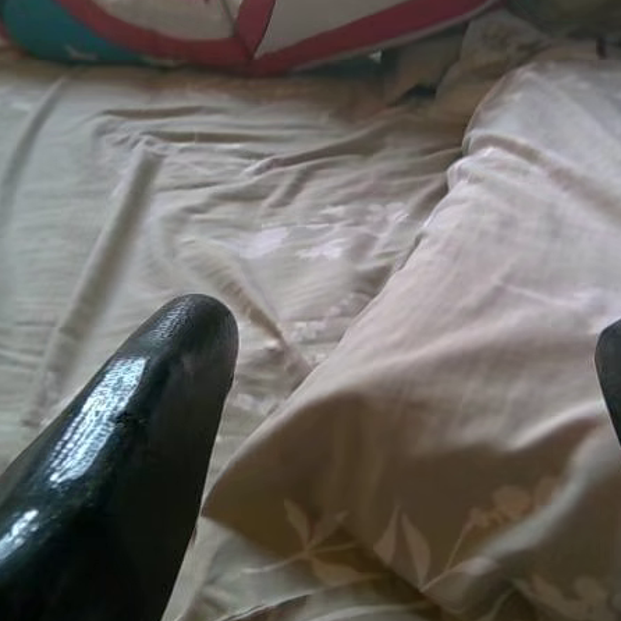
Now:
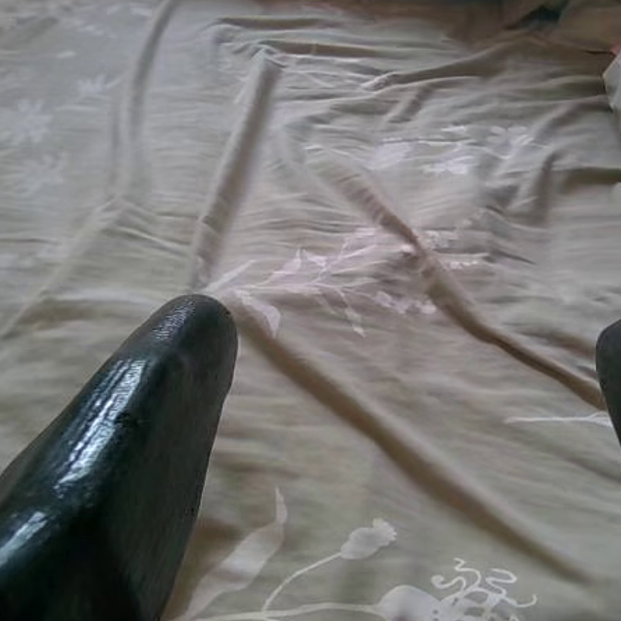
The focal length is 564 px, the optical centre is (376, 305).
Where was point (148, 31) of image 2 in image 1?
[25, 126]
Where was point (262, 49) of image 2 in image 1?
[143, 140]
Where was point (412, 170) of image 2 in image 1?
[288, 256]
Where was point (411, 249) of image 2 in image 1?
[276, 345]
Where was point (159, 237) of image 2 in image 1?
[14, 350]
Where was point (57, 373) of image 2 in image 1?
out of view
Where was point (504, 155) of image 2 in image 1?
[381, 233]
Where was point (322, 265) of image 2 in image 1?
hidden
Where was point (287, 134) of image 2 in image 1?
[161, 227]
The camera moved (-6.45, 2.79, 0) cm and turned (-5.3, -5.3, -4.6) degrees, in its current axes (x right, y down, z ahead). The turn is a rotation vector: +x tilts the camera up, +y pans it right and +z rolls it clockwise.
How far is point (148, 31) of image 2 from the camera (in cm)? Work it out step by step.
In image 1: (25, 126)
Lens distortion: small
With the camera's turn undone = (25, 126) rotated by (5.3, 5.3, 4.6) degrees = (100, 52)
Disparity in x = 100 - 148 = -48 px
Pixels from centre = 100 - 376 = -276 px
Depth = (focal length * move right - pixels from centre * move ahead) / disparity = (564 * (-6.45) - (-276) * 0) / (-48) = (-3637.8 - 0) / (-48) = -3637.8 / (-48) = 75.8 cm
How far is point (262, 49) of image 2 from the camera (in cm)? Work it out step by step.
In image 1: (143, 140)
Lens distortion: small
With the camera's turn undone = (143, 140) rotated by (5.3, 5.3, 4.6) degrees = (211, 72)
Disparity in x = 211 - 262 = -51 px
Pixels from centre = 211 - 376 = -165 px
Depth = (focal length * move right - pixels from centre * move ahead) / disparity = (564 * (-6.45) - (-165) * 0) / (-51) = (-3637.8 - 0) / (-51) = -3637.8 / (-51) = 71.3 cm
